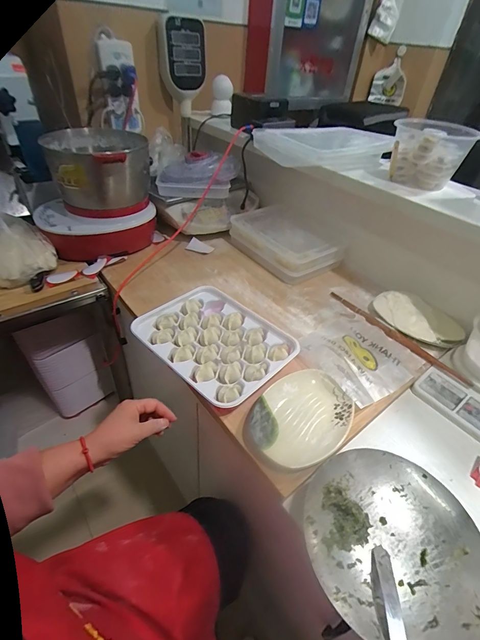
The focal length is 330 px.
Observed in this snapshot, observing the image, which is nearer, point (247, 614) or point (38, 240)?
point (38, 240)

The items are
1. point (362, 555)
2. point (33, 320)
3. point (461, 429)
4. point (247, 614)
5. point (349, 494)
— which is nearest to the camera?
point (362, 555)

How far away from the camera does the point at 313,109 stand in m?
1.83

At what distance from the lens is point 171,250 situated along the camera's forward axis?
0.94m

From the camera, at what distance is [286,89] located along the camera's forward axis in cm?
166.1

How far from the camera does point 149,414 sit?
1.702 ft

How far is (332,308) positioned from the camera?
79.1 cm

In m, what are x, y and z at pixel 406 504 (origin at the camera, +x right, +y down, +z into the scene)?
(0.238, 0.264, 0.466)

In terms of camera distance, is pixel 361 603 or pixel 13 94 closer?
pixel 361 603

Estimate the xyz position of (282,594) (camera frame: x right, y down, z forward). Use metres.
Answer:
(0.108, 0.707, 0.838)

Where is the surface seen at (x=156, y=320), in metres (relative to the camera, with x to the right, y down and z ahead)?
(-0.173, 0.001, 0.670)

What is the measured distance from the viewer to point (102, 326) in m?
0.95

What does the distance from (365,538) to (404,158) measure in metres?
0.71

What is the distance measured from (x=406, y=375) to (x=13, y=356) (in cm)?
138.6

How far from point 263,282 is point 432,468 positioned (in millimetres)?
534

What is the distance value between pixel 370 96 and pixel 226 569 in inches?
92.86

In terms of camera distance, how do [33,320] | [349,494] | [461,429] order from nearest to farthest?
[349,494] → [461,429] → [33,320]

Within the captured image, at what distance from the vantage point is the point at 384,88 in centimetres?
188.7

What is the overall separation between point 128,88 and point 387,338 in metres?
0.98

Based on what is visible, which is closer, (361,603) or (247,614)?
(361,603)

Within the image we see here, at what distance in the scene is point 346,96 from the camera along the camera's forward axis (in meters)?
1.88

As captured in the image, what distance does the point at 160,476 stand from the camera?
123.8 cm

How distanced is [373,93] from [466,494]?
218.5 cm
